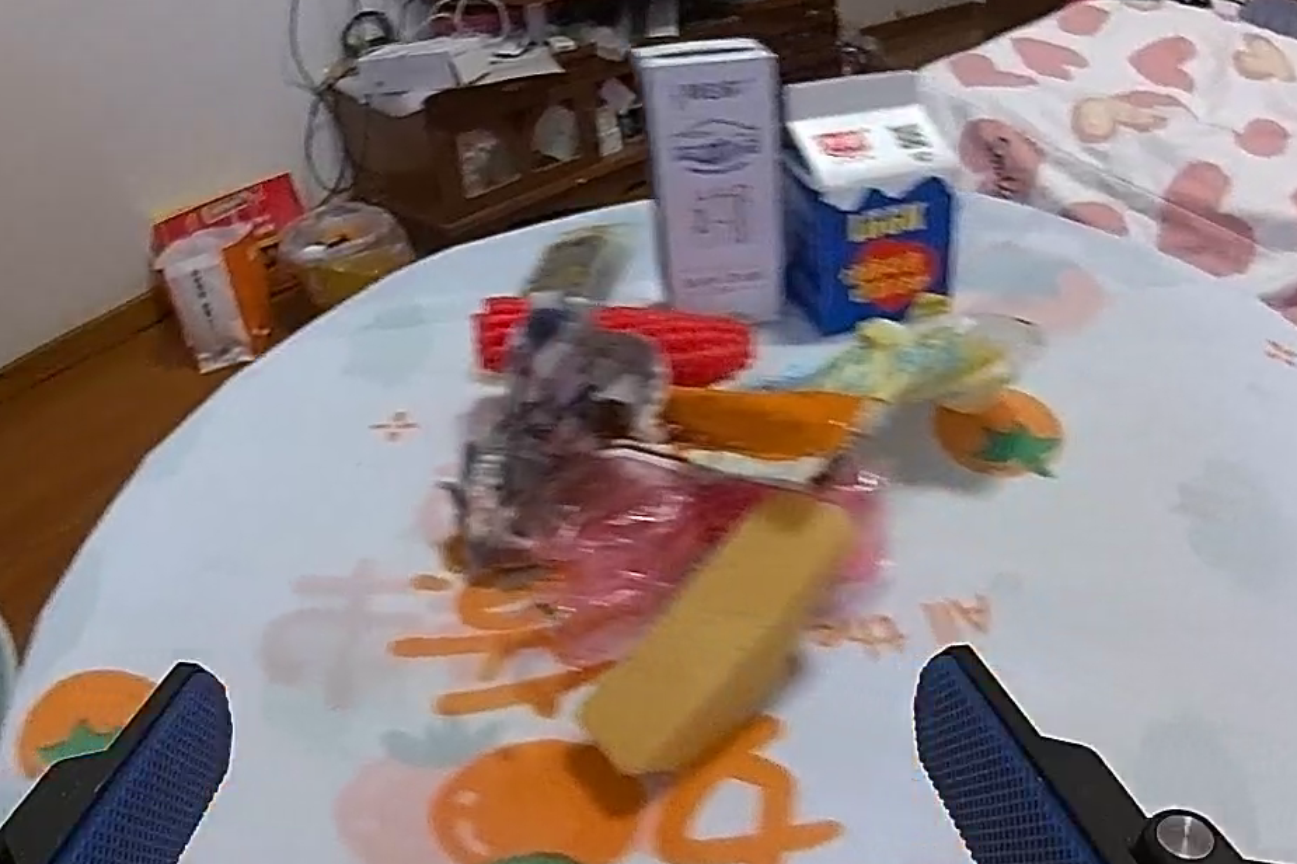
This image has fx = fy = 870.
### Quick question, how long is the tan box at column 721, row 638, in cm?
Approximately 9.0 centimetres.

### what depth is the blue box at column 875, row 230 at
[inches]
Looks like 14.2 inches.

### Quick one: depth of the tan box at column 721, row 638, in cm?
I'd estimate 21.7 centimetres.

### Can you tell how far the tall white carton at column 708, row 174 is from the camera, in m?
About 0.363 metres.

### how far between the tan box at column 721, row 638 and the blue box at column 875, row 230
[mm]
Roughly 224 millimetres in a straight line.

